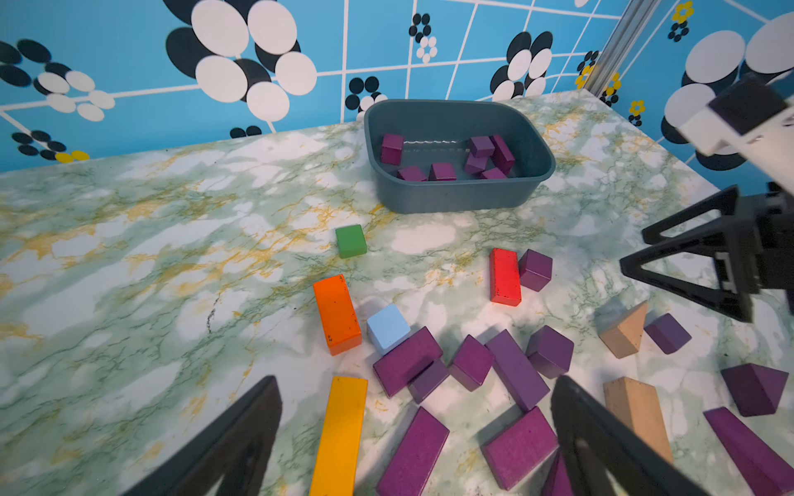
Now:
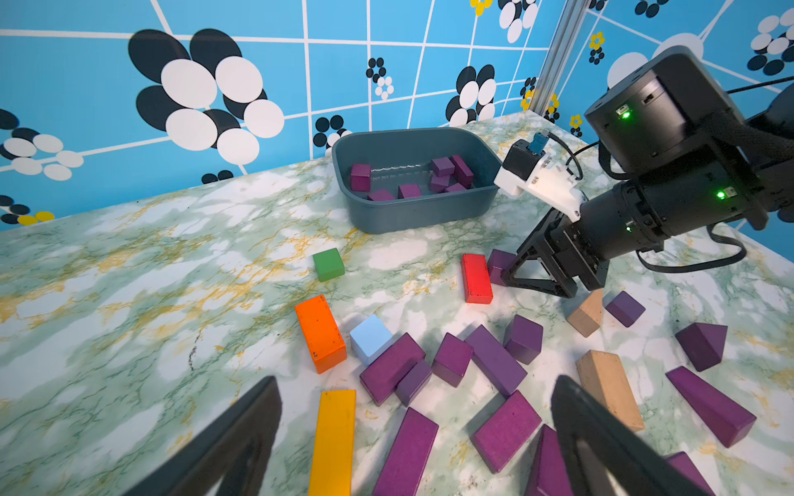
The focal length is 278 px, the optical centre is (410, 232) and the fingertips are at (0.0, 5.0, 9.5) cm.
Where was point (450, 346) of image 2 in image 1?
[471, 349]
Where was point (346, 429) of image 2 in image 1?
[355, 419]
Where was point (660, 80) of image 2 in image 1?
out of view
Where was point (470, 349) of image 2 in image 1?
[491, 355]
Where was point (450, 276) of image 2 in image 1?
[477, 270]
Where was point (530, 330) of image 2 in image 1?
[560, 346]
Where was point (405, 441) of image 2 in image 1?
[414, 441]
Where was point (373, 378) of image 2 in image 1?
[386, 370]
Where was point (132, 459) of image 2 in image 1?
[150, 412]
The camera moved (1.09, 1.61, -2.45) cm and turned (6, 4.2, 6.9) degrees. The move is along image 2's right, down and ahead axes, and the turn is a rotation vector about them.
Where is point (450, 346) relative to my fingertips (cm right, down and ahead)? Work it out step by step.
In image 1: (471, 349)
Lens distortion: small
Without the rotation = (471, 349) rotated by (-6, -4.2, -6.9) degrees = (468, 375)
Parallax in y = 375 − 346 = 29 px
Pixels from centre = 375 − 232 = 143 px
Depth = (focal length × move down − pixels from centre × move ahead) ÷ parallax = (278 × 1.61 − 143 × (-2.45)) ÷ 29 = (447.58 − (-350.35)) ÷ 29 = 797.93 ÷ 29 = 27.5 cm
Right of the camera ≈ 4.0 cm
Down from the camera ≈ 10.5 cm
Offset = (right, down, depth) − fingertips = (4.0, 10.5, 27.5) − (0.0, 5.0, 9.5) = (4.0, 5.5, 18.0) cm
Between the fingers? no
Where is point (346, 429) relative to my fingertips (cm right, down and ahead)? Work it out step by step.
In image 1: (355, 419)
Lens distortion: small
Without the rotation = (355, 419) rotated by (-6, -4.2, -6.9) degrees = (355, 475)
Parallax in y = 475 − 429 = 46 px
Pixels from centre = 475 − 232 = 243 px
Depth = (focal length × move down − pixels from centre × move ahead) ÷ parallax = (278 × 1.61 − 243 × (-2.45)) ÷ 46 = (447.58 − (-595.35)) ÷ 46 = 1042.93 ÷ 46 = 22.7 cm
Right of the camera ≈ -5.2 cm
Down from the camera ≈ 15.1 cm
Offset = (right, down, depth) − fingertips = (-5.2, 15.1, 22.7) − (0.0, 5.0, 9.5) = (-5.2, 10.1, 13.2) cm
Between the fingers? no
